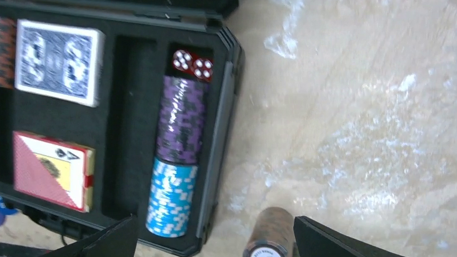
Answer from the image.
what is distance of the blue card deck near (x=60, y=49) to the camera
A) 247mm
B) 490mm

A

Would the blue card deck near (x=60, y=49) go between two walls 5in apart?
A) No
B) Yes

B

